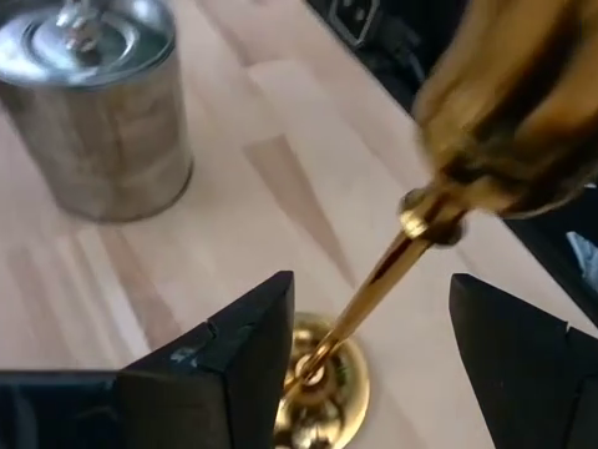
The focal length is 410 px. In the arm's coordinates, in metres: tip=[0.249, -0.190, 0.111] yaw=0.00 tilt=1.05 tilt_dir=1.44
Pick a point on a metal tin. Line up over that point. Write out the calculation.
Metal tin: at (76, 56)
Going straight down, the gripper lands at: (310, 406)
Error right in the picture: about -0.115 m
Error up in the picture: about 0.097 m
Picture right, in the arm's axes = (cos(yaw), sin(yaw)) = (cos(0.00), sin(0.00)) = (1.000, 0.000)
Picture up, in the arm's axes = (-sin(yaw), cos(yaw)) = (0.000, 1.000)
Move = error right * picture right + error up * picture up = -0.115 * (1.000, 0.000) + 0.097 * (0.000, 1.000) = (-0.115, 0.097) m
New position = tip + move = (0.249, -0.190) + (-0.115, 0.097) = (0.134, -0.093) m
Length of the move = sqrt((-0.115)^2 + 0.097^2) = 0.150 m
Lined up before the move (within 0.02 m)? 0.150 >= 0.02, so no
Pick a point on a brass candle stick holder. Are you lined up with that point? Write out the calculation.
Brass candle stick holder: at (563, 75)
Going straight down, the gripper lands at: (310, 406)
Error right in the picture: about -0.004 m
Error up in the picture: about -0.016 m, ignoring height (the point only appears above the landing spot because of the viewpoint)
Picture right, in the arm's axes = (cos(yaw), sin(yaw)) = (cos(0.00), sin(0.00)) = (1.000, 0.000)
Picture up, in the arm's axes = (-sin(yaw), cos(yaw)) = (0.000, 1.000)
Move = error right * picture right + error up * picture up = -0.004 * (1.000, 0.000) + (-0.016) * (0.000, 1.000) = (-0.004, -0.016) m
New position = tip + move = (0.249, -0.190) + (-0.004, -0.016) = (0.245, -0.206) m
Length of the move = sqrt((-0.004)^2 + (-0.016)^2) = 0.016 m
Lined up (within 0.02 m)? 0.016 < 0.02, so yes
